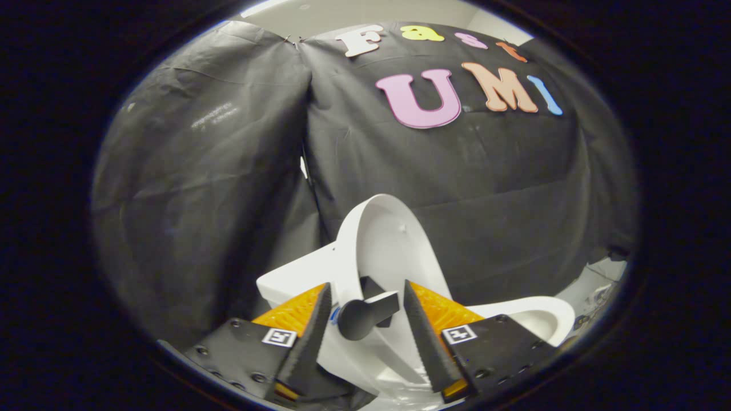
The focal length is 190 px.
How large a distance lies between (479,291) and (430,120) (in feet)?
2.573

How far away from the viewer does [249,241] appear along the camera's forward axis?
0.371 m

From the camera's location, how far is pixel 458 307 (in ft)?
0.306

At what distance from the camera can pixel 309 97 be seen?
59.4 centimetres

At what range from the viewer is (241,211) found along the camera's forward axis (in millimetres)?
356

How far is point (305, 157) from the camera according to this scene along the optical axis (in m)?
0.613

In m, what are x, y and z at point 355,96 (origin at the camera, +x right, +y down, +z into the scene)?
(-0.057, -0.511, 0.585)

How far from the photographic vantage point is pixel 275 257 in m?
0.434

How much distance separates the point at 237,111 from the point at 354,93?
0.441 metres

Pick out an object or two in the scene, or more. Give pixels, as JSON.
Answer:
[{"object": "white toilet lid", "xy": [394, 245]}, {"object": "dark round knob", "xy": [360, 318]}, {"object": "white tank", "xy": [292, 274]}, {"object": "white toilet bowl", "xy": [540, 319]}]

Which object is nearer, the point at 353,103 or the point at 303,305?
the point at 303,305

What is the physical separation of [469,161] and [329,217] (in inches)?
21.34

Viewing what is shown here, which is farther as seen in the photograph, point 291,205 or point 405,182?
point 405,182

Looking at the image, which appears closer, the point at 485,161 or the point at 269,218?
the point at 269,218

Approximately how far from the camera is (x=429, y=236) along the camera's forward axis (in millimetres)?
621

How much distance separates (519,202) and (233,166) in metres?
0.917

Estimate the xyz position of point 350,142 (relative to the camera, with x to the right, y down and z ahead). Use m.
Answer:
(-0.070, -0.283, 0.609)

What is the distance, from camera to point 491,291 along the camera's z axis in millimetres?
607
